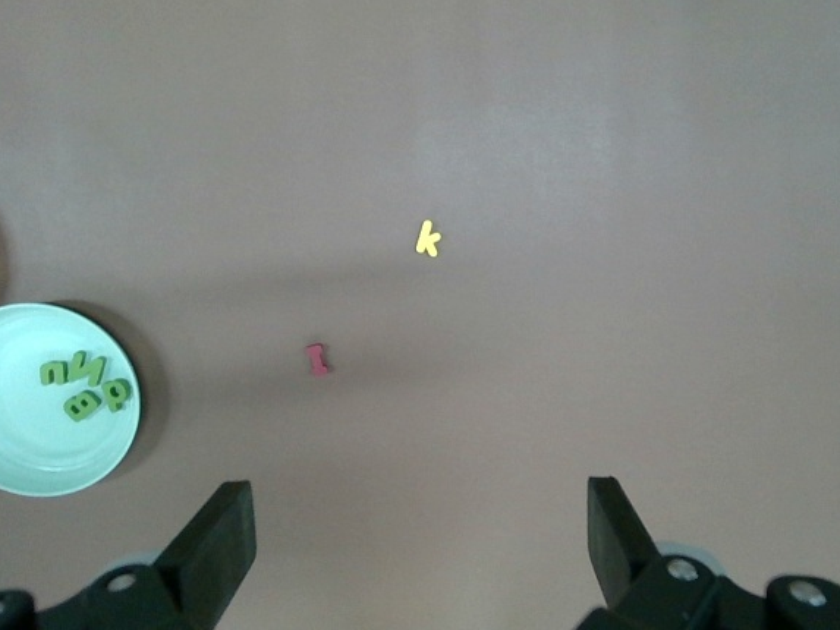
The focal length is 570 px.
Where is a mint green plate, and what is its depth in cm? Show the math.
Position in the image: (43, 453)
Endpoints: (63, 308), (63, 494)
Apparent size = 494 − 308 = 186 px
Real size ≈ 19.3 cm
Distance = focal length × real size ÷ apparent size = 570 × 19.3 ÷ 186 = 59.1 cm
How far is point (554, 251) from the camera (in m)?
0.588
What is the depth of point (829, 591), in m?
0.093
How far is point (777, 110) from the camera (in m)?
0.578
